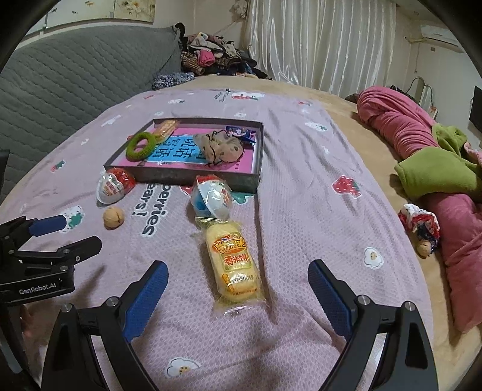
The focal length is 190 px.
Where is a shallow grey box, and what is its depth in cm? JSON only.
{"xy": [187, 176], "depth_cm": 28.7}
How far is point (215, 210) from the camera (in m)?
0.212
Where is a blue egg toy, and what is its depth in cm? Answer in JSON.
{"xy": [211, 197], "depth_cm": 21.4}
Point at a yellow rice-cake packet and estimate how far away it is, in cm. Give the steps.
Pixel: (235, 265)
Edge pixels: (213, 270), (254, 262)
Size in the image = sqrt((254 - 213)^2 + (270 - 262)^2) = 42 px
Real size ≈ 3.9 cm
Depth = focal length * real size / size in the image = 190 * 3.9 / 42 = 17.6 cm
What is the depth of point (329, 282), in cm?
8.3
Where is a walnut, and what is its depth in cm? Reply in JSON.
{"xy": [113, 217], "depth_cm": 21.3}
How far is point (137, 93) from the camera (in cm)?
86.7
